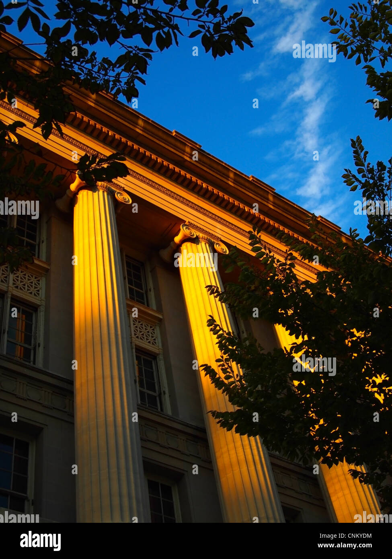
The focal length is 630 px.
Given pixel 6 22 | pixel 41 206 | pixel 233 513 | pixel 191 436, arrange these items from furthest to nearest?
1. pixel 41 206
2. pixel 191 436
3. pixel 233 513
4. pixel 6 22

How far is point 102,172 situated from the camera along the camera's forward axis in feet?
31.1

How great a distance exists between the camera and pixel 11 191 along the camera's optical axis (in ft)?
32.0

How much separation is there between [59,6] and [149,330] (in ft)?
40.0

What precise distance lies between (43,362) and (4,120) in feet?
24.6

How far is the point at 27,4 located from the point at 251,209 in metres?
17.1

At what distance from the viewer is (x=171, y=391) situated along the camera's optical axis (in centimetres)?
1853

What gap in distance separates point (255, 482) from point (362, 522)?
3511 millimetres

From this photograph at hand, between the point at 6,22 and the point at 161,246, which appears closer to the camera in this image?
the point at 6,22

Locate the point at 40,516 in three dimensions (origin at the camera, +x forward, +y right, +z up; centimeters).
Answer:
(1276, -313, -478)

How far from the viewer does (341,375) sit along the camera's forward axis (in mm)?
11195

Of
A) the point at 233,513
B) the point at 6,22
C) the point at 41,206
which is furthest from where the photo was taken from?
the point at 41,206

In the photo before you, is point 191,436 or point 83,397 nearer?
point 83,397

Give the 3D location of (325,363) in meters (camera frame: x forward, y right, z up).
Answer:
(11.66, 2.39, -1.55)

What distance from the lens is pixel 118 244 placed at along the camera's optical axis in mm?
18188

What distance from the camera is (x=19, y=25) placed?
8.51 m

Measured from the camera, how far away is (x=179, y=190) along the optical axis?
75.8 feet

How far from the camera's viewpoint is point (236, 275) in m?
24.4

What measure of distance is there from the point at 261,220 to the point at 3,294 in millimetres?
11556

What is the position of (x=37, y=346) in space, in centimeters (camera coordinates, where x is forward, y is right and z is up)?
(1647, -412, -173)

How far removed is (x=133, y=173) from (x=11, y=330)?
25.3ft

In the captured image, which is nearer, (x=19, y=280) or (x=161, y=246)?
(x=19, y=280)

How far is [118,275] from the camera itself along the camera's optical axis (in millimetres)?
16953
